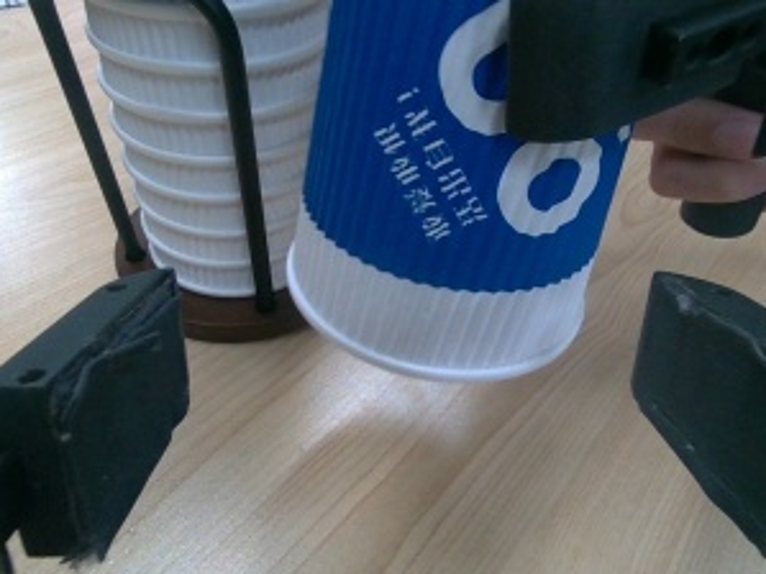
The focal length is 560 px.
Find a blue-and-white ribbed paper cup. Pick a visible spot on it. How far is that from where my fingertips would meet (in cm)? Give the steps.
Where the fingertips would meet: pixel (401, 283), depth ≈ 10.8 cm
Blue-and-white ribbed paper cup: pixel (449, 224), depth ≈ 10.5 cm
Forward = object depth − fingertip depth = 10.5 − 10.8 = -0.3 cm
Right of the fingertips ≈ 0.9 cm
Down from the fingertips ≈ -1.1 cm
Total distance = √(forward² + right² + down²) = √((-0.3)² + 0.9² + (-1.1)²) = 1.5 cm
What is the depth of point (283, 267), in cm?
21.7
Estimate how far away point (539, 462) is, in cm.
19.0
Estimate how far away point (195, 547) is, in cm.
16.4
